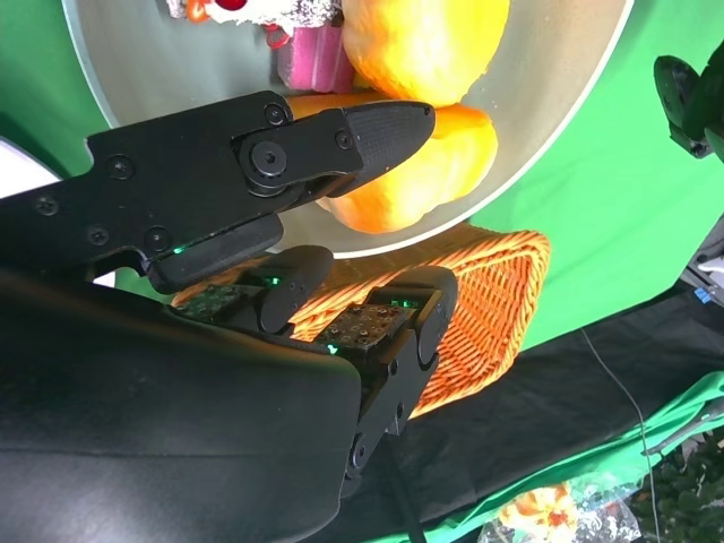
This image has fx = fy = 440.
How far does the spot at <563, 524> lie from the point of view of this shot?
74.2cm
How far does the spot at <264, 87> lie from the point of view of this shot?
22.4cm
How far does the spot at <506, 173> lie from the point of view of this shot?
21.8cm
